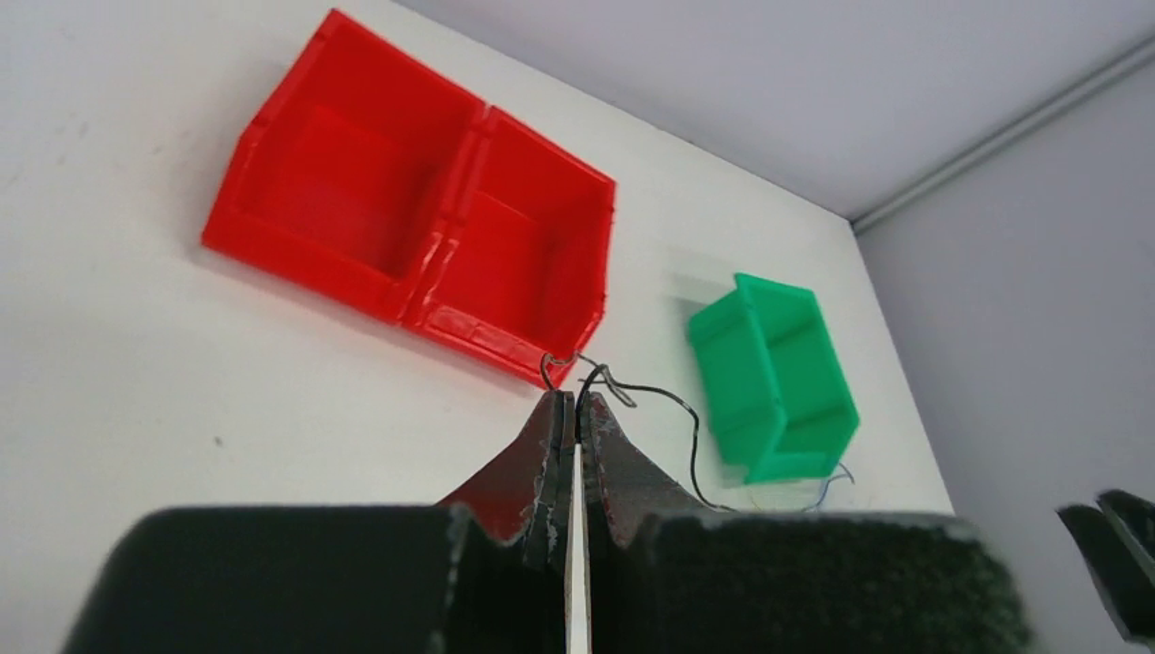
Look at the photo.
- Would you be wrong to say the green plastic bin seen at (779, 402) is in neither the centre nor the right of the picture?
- Yes.
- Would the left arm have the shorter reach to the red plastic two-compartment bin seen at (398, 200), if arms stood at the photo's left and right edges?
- Yes.
